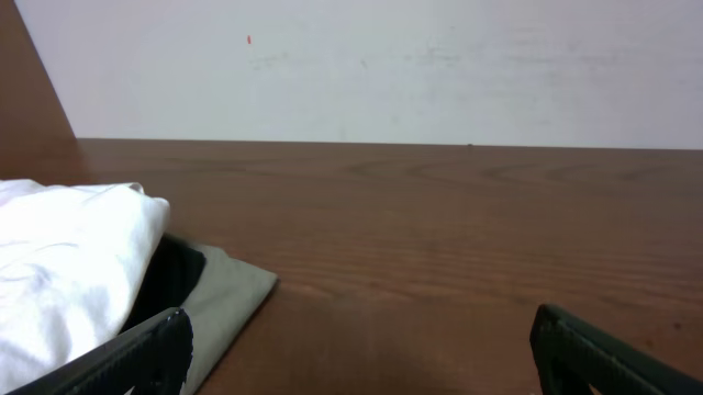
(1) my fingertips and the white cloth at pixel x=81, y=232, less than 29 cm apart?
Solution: yes
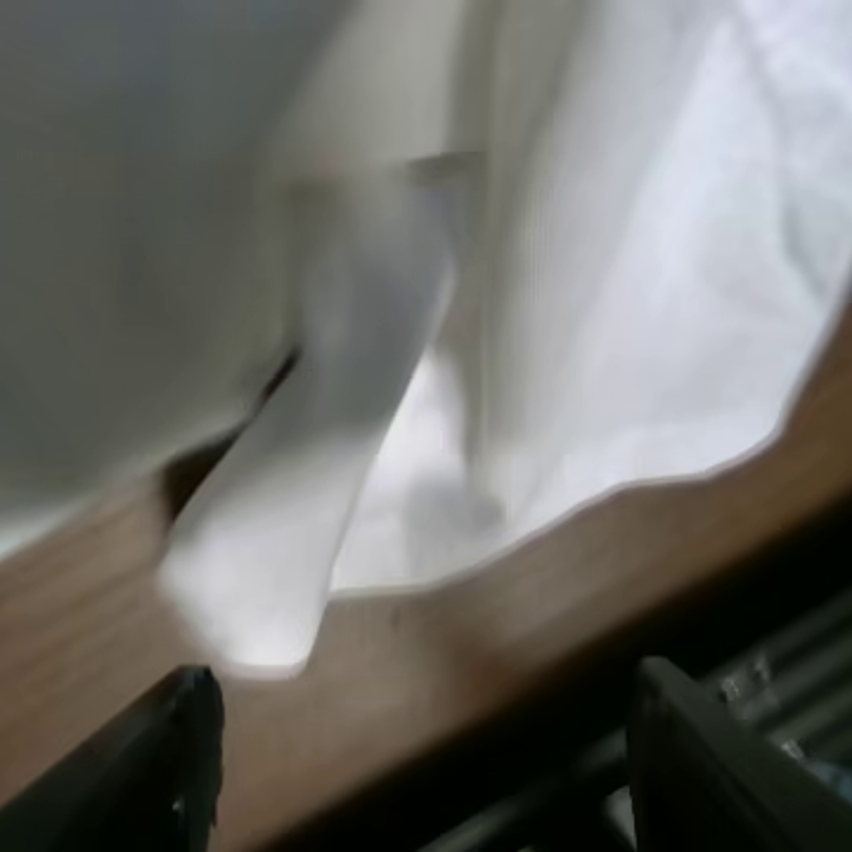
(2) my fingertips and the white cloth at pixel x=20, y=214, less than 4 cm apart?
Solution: no
